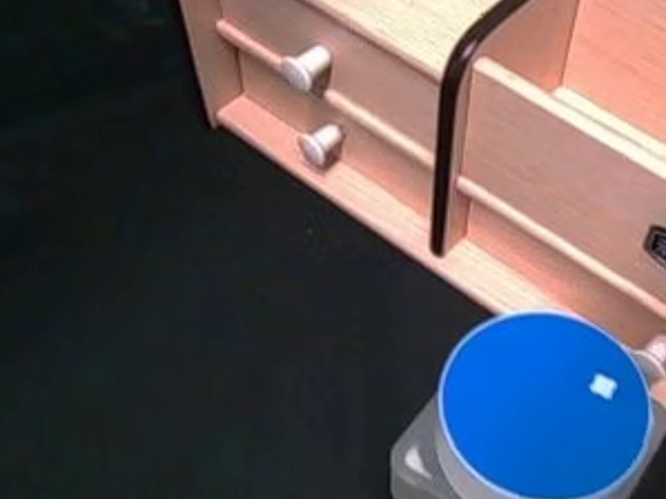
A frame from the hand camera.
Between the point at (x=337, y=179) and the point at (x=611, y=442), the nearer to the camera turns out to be the point at (x=611, y=442).
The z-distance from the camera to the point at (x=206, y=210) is 13 inches.
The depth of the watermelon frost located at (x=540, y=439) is 8 inches.
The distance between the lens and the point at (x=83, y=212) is 13 inches.
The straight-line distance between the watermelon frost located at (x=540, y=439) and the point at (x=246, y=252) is 5 inches.
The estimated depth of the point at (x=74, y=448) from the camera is 11 inches.
